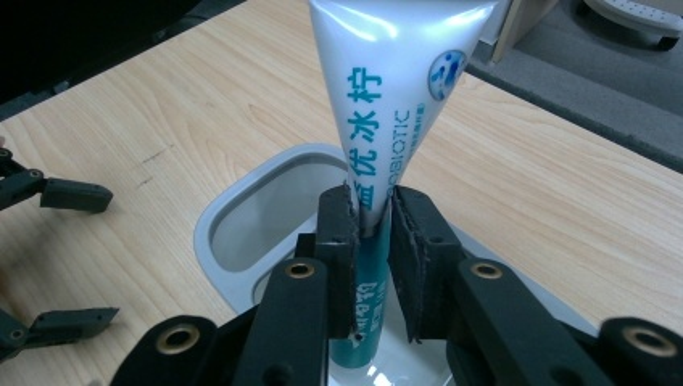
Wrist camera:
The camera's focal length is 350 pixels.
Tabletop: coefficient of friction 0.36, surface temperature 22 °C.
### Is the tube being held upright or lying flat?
Held upright

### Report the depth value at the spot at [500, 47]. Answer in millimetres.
It's about 1240 millimeters away.

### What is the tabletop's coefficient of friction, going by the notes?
The tabletop's coefficient of friction is 0.36.

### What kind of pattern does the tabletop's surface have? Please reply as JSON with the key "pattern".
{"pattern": "wood grain"}

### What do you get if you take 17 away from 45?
Twenty-eight

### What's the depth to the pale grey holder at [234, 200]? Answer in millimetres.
It's about 143 millimeters away.

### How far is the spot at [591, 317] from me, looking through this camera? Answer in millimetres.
222 millimeters, roughly.

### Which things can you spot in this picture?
Tube, grey holder, table, black gripper jaws

